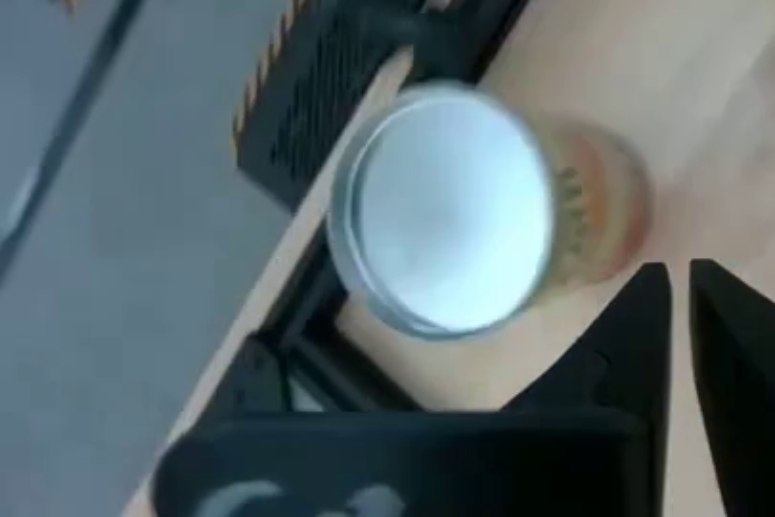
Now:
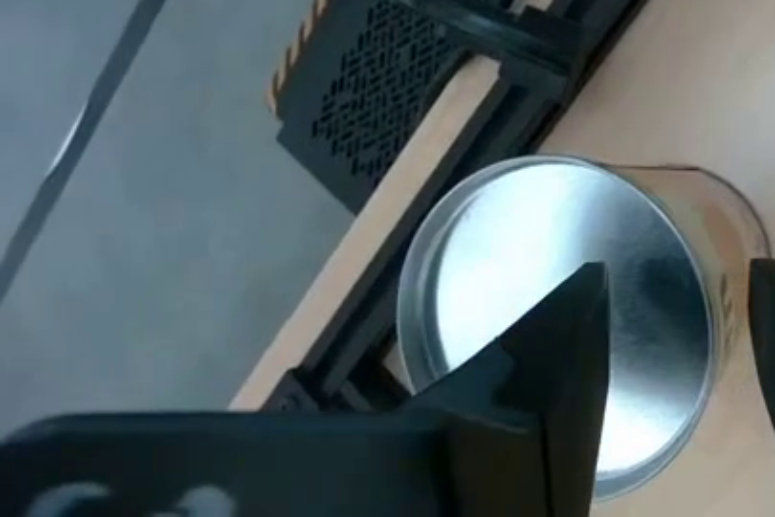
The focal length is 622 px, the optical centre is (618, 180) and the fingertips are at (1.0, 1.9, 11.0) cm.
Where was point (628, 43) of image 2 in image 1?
[518, 33]
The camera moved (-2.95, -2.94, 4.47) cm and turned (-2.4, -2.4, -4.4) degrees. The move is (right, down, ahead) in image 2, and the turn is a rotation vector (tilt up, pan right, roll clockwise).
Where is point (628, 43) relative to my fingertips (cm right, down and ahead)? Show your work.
Same point in image 1: (518, 33)
Lens distortion: small
With the camera's turn undone = (518, 33) rotated by (2.4, 2.4, 4.4) degrees = (556, 0)
Parallax in x = 556 - 628 = -72 px
Pixels from centre = 556 - 618 = -62 px
Depth = (focal length * move right - pixels from centre * move ahead) / parallax = (622 * (-2.95) - (-62) * 4.47) / (-72) = (-1834.9 - (-277.14)) / (-72) = -1557.76 / (-72) = 21.6 cm
Right of the camera = (x - centre x) * depth / focal length = (628 - 618) * 21.6 / 622 = 0.3 cm
Down from the camera = (y - centre y) * depth / focal length = (43 - 180) * 21.6 / 622 = -4.8 cm
From the fingertips = (right, down, depth) - fingertips = (0.3, -4.8, 21.6) - (1.0, 1.9, 11.0) = (-0.7, -6.7, 10.6) cm
Would closing now pinch that exact spot? no
